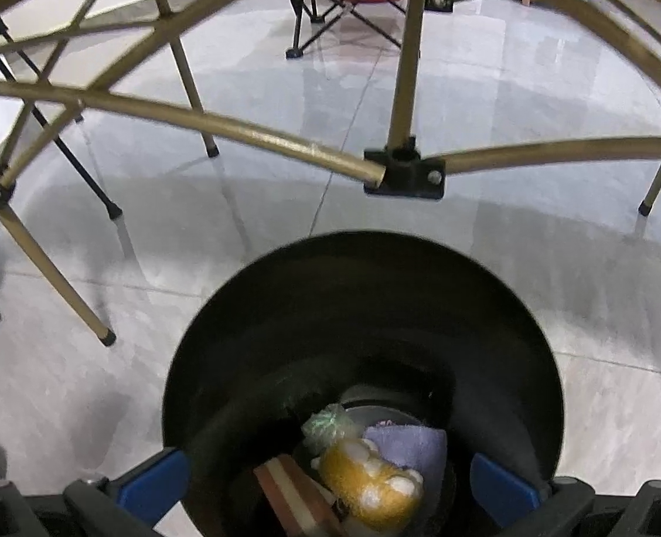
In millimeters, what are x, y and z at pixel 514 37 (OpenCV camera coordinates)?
(560, -755, 1148)

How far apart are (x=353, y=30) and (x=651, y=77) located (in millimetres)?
1232

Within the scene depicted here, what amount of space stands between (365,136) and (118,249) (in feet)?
1.627

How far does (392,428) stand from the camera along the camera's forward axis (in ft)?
1.318

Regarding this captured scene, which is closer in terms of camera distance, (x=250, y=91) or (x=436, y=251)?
(x=436, y=251)

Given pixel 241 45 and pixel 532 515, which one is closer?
pixel 532 515

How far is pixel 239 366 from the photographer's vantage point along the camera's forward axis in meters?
0.298

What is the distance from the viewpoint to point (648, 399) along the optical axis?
17.40 inches

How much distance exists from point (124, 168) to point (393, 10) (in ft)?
3.296

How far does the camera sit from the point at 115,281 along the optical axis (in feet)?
2.150

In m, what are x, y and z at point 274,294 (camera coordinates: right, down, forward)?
(-0.038, 0.017, 0.294)

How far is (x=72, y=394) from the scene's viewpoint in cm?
53.1

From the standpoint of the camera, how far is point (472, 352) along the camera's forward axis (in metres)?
0.297

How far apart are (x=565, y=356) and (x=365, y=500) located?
0.347 m

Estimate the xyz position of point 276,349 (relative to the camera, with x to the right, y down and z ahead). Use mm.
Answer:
(-42, 62, 331)

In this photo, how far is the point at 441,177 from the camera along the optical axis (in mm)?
250

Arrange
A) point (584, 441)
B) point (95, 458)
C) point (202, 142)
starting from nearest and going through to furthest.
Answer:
point (584, 441), point (95, 458), point (202, 142)

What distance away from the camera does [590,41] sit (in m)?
1.176

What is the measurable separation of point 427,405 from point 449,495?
98 mm

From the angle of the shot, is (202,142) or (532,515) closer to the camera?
(532,515)

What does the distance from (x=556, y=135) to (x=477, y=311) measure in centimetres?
71.3

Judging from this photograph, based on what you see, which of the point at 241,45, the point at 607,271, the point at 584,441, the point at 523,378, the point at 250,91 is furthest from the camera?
the point at 241,45

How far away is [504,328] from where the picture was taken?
252 mm
